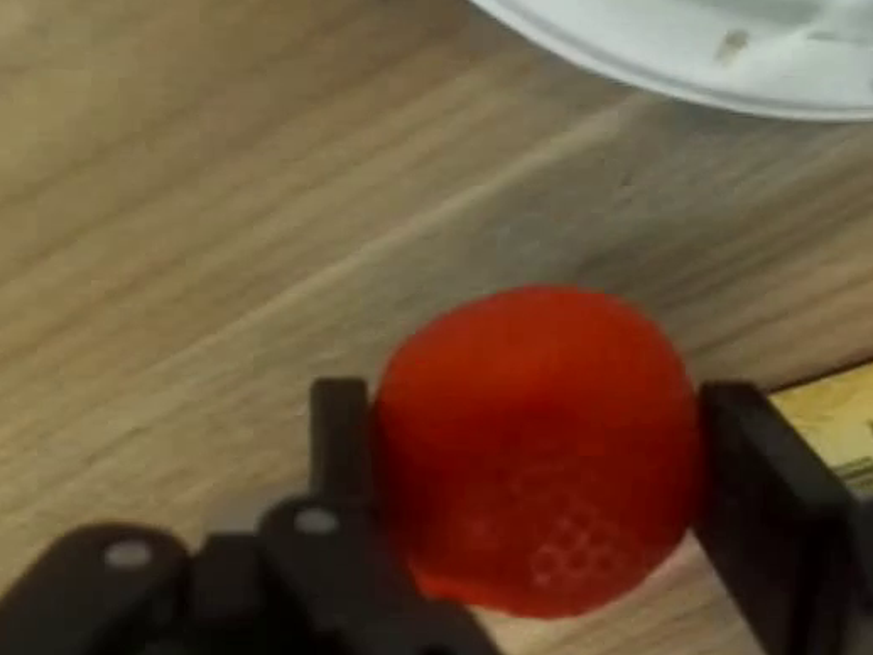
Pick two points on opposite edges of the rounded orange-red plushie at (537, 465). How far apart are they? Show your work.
Actual span ≈ 4.3 cm
Edge pixels: (537, 286), (537, 618)
Span in the image = 618 - 286 = 332 px
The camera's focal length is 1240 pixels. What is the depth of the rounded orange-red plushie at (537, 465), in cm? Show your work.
Depth = focal length · actual span / span in the image = 1240 · 4.3 / 332 = 16.1 cm
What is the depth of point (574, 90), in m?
0.21
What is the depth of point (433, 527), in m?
0.16
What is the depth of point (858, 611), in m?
0.11
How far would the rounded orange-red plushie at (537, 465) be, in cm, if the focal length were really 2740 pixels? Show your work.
Depth = focal length · actual span / span in the image = 2740 · 4.3 / 332 = 35.5 cm
